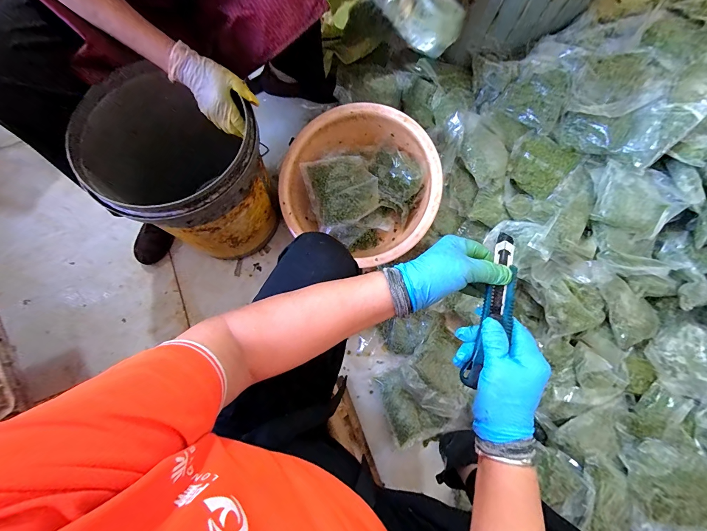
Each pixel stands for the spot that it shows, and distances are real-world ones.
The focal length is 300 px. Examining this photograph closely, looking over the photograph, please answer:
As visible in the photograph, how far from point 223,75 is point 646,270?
3.286 feet

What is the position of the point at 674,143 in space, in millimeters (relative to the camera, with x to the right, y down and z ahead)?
(714, -272, 671)

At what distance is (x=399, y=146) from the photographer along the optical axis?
77.7 cm

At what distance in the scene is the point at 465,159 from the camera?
0.769 m

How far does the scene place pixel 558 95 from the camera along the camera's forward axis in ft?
2.600

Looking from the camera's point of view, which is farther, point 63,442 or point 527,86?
point 527,86

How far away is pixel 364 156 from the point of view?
789mm

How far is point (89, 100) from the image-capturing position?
20.75 inches

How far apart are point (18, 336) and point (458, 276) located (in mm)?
1130

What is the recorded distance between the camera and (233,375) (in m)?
0.308

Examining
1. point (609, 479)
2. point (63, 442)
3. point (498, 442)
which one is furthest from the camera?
point (609, 479)

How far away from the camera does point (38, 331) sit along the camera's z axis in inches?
31.87

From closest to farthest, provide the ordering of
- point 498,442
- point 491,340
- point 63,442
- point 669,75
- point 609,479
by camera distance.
point 63,442 < point 498,442 < point 491,340 < point 609,479 < point 669,75

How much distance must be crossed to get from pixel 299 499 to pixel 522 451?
0.211m

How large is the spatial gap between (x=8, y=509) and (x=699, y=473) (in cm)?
99.9

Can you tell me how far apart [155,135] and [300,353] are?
24.91 inches

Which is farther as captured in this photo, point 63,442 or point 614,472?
point 614,472

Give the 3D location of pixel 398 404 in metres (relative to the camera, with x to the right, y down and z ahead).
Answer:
(0.111, 0.342, 0.741)

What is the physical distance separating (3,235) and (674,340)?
5.811ft

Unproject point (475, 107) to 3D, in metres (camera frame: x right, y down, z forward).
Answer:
(0.356, -0.459, 0.877)

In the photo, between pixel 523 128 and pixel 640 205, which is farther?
pixel 523 128

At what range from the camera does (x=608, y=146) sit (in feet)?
2.440

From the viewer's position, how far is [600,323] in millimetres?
699
